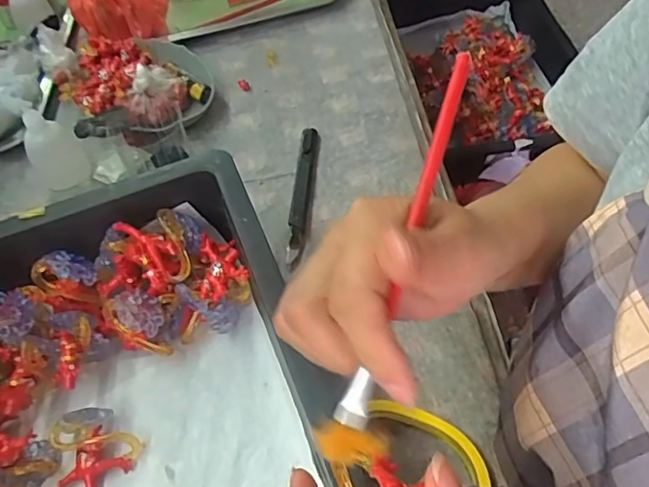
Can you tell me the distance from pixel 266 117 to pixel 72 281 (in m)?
0.264

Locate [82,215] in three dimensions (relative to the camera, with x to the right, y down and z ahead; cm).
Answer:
(-17.3, -2.0, 40.4)

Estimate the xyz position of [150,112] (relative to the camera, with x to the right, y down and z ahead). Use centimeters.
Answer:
(-17.2, -12.9, 55.7)

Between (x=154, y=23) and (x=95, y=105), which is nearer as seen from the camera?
(x=95, y=105)

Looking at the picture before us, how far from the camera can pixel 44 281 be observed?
1.325 feet

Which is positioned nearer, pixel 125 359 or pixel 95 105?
pixel 125 359

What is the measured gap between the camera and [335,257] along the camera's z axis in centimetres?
21.6

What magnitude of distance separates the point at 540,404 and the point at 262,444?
0.618 feet

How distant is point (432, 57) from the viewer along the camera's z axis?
0.968 m

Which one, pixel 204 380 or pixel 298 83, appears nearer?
pixel 204 380

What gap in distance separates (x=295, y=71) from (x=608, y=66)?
36.2 centimetres

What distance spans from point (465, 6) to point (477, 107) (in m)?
0.249

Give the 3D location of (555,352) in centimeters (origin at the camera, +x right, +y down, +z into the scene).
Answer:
(11.0, 5.2, 27.0)

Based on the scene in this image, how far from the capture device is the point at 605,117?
31.4 cm

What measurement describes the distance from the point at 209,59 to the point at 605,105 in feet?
1.448

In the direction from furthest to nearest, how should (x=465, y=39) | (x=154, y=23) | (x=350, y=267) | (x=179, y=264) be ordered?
(x=465, y=39), (x=154, y=23), (x=179, y=264), (x=350, y=267)

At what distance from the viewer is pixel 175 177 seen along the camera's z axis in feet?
1.351

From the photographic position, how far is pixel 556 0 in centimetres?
172.8

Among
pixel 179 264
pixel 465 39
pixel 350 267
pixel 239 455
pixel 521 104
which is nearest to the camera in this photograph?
pixel 350 267

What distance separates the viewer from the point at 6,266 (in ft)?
1.375

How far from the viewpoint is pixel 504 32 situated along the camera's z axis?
0.980 metres

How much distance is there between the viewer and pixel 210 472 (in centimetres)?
37.0

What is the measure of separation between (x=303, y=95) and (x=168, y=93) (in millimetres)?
135
